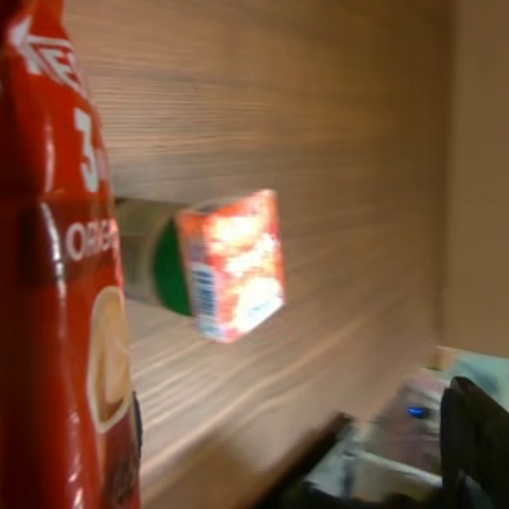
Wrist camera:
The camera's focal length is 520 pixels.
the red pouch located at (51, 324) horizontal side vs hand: left
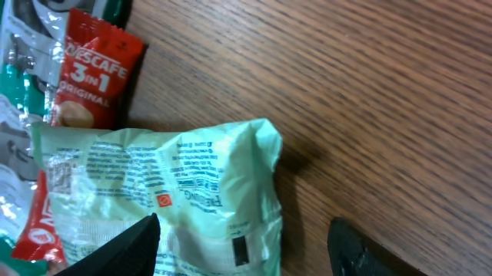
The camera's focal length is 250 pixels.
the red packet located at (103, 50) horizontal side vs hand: left
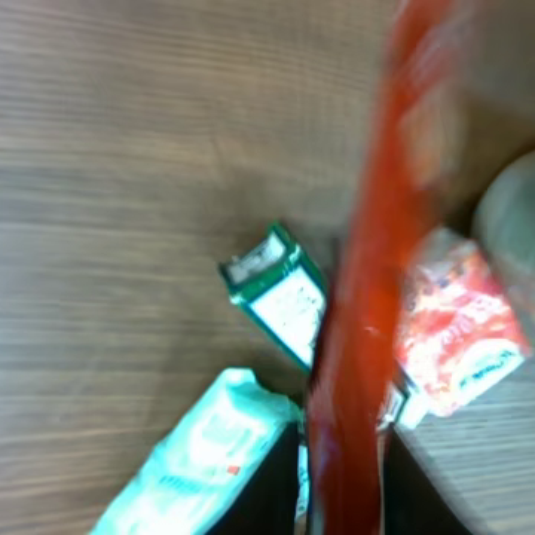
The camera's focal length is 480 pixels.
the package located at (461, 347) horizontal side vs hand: right
